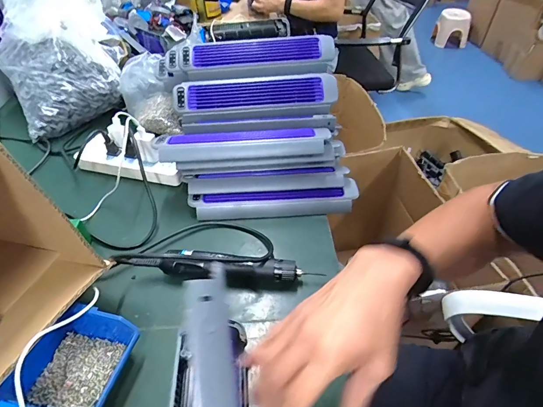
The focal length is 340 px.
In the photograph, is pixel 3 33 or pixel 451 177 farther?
pixel 451 177

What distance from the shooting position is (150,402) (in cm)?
40.3

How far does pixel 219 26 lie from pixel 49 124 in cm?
69.1

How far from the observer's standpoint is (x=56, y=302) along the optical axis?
1.368 feet

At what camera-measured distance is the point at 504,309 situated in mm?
546

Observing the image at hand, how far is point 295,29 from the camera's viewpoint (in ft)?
4.795

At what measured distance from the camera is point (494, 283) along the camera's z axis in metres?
0.740

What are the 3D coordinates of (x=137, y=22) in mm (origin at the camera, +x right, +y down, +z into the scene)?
(-505, -681, 1269)

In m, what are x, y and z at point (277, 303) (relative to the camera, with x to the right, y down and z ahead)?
(0.008, 0.143, 0.481)

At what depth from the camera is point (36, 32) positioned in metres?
0.782

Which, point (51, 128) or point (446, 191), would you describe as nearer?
point (51, 128)

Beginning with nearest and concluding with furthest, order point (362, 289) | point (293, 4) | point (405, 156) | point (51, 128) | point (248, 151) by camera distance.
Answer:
point (362, 289) → point (248, 151) → point (51, 128) → point (405, 156) → point (293, 4)

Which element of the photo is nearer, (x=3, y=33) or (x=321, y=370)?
(x=321, y=370)

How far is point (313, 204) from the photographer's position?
59.8cm

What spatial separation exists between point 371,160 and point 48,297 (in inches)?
38.81

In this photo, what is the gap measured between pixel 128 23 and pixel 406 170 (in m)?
1.159

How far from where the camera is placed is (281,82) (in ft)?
2.070

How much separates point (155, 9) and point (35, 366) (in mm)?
1415

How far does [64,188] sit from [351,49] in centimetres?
135.0

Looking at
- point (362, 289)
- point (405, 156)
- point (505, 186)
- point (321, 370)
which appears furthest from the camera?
point (405, 156)

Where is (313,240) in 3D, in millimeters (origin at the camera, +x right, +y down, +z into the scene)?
(73, 64, 577)

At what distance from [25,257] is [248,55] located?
516 mm

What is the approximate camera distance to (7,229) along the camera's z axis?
1.878ft
